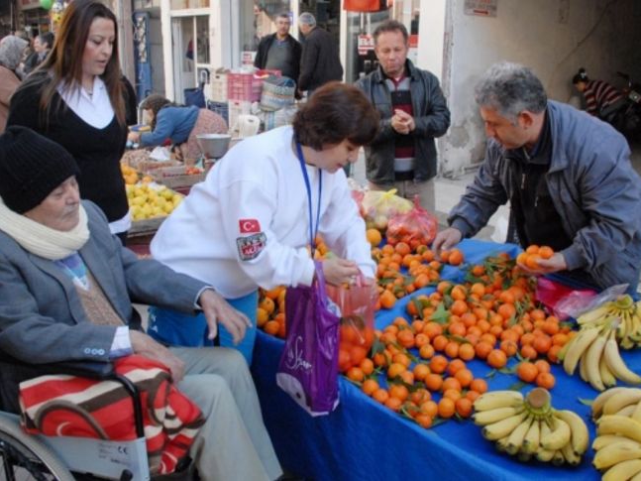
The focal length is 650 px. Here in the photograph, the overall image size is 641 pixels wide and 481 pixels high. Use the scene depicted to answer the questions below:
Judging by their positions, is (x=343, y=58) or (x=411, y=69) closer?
(x=411, y=69)

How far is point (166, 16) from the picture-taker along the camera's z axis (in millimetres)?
12847

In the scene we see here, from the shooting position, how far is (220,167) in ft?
7.37

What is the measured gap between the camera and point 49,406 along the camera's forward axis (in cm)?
176

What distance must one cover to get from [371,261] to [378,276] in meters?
0.39

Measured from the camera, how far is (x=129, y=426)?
1.77m

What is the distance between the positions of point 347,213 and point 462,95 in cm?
547

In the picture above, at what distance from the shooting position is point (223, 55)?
11390 millimetres

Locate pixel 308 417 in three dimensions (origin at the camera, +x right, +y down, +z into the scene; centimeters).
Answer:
(-4, 64, 233)

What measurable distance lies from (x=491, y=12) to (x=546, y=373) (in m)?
6.47

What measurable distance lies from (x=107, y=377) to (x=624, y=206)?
186 cm

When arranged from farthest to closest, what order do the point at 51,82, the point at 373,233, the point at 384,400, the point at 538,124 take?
the point at 373,233 → the point at 51,82 → the point at 538,124 → the point at 384,400

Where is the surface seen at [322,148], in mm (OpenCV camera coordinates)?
(6, -306, 2147)

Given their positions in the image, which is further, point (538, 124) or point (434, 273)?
point (434, 273)

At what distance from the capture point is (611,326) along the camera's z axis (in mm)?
2157

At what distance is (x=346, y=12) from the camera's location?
8967 mm

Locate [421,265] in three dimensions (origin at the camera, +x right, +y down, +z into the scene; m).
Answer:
(0.46, 0.11, 2.97)

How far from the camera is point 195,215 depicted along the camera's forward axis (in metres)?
2.35

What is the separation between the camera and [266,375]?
2.57 meters

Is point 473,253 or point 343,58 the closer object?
point 473,253

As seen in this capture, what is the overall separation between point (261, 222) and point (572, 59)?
841cm

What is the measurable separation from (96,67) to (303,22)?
18.0 ft

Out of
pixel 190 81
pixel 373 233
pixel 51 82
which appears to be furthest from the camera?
pixel 190 81
